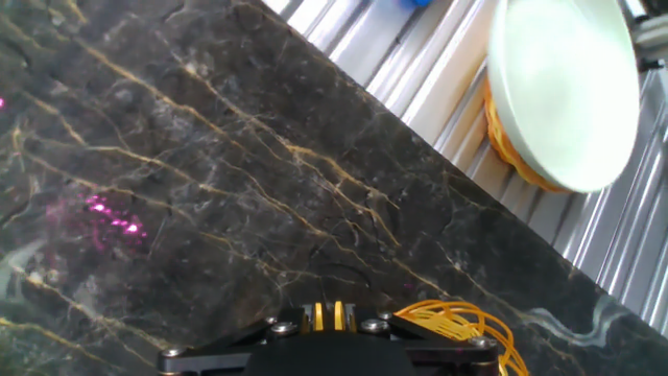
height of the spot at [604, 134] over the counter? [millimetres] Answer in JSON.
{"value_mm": 47}
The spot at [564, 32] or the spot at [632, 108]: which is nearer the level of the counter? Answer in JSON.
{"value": "spot at [564, 32]"}
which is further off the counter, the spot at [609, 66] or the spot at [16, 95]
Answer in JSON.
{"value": "spot at [609, 66]"}
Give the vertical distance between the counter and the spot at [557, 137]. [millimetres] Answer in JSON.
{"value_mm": 35}
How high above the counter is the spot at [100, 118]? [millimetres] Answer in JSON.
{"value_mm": 0}
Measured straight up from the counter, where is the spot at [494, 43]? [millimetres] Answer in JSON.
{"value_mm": 70}
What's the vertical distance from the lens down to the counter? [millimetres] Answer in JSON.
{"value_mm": 297}
